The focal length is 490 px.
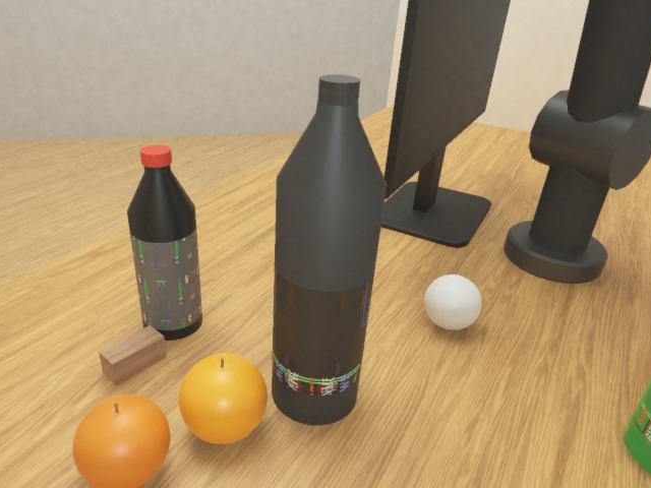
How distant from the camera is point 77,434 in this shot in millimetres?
373

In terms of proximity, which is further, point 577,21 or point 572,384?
point 577,21

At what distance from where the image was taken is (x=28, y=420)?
44.5 cm

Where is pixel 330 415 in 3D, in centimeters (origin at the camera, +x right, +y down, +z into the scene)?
(0.4, 16.2, 46.6)

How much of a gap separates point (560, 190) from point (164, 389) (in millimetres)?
577

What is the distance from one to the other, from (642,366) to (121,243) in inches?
27.70

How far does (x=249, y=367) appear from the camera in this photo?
43.6 cm

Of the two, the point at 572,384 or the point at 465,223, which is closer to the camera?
the point at 572,384

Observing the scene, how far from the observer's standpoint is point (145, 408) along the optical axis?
0.39m

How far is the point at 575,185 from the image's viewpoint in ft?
2.26

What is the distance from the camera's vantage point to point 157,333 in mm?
520

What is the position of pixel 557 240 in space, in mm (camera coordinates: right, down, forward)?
(333, -5, 728)

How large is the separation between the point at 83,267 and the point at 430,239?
52.7 centimetres

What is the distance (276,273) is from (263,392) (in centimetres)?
10.8

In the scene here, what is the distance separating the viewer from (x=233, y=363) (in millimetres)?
432

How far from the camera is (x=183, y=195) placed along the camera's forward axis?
0.50 meters

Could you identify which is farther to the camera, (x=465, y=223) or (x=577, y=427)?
(x=465, y=223)
